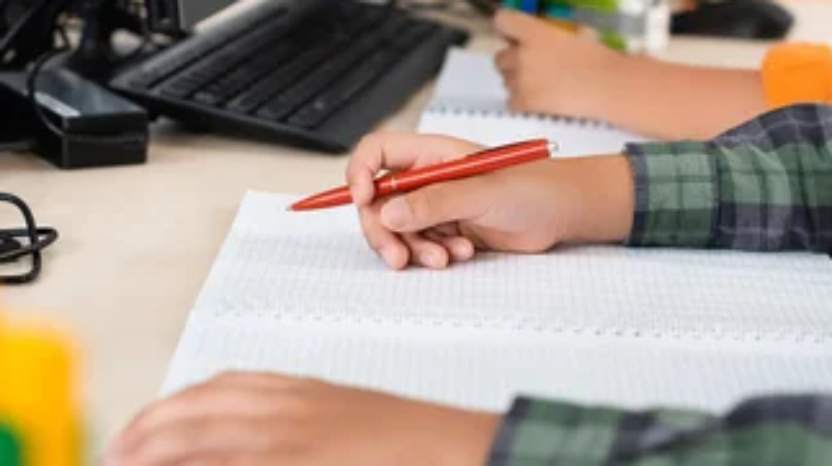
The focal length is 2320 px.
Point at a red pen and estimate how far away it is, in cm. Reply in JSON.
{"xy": [439, 173], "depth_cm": 103.2}
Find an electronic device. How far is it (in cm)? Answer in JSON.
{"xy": [70, 119], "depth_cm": 113.2}
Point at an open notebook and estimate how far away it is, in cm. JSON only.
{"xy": [524, 317], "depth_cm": 94.6}
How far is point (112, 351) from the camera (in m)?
0.917
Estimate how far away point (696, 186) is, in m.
1.058
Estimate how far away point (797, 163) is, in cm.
107.7
